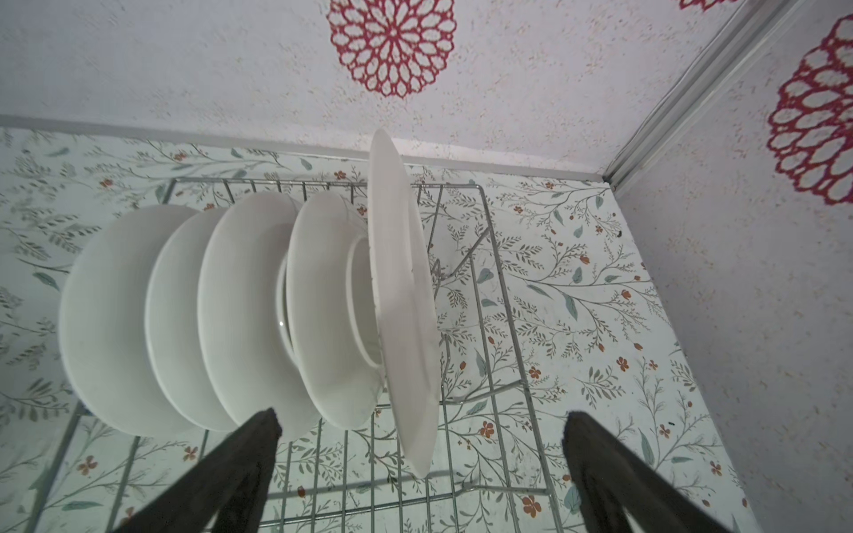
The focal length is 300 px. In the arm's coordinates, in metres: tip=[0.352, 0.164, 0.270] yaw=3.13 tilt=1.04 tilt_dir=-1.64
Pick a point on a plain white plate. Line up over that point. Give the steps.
Plain white plate: pixel (102, 306)
Where the gripper would land: (407, 441)
Offset right in the image ≈ -0.193 m
Offset up in the image ≈ 0.070 m
Image right, in the arm's axes = (cos(yaw), sin(yaw)) = (cos(3.13), sin(3.13)) = (-1.000, 0.012)
Image up, in the arm's axes = (-sin(yaw), cos(yaw)) = (-0.012, -1.000)
Move = offset right · image right + offset up · image up = -0.193 · (-1.000, 0.012) + 0.070 · (-0.012, -1.000) = (0.192, -0.072) m
Goal = tip + move = (0.352, 0.164) + (0.192, -0.072) = (0.544, 0.092) m
Distance to move = √(0.192² + (-0.072)²) = 0.205 m
Lined up to begin with (within 0.02 m)? 0.205 ≥ 0.02, so no
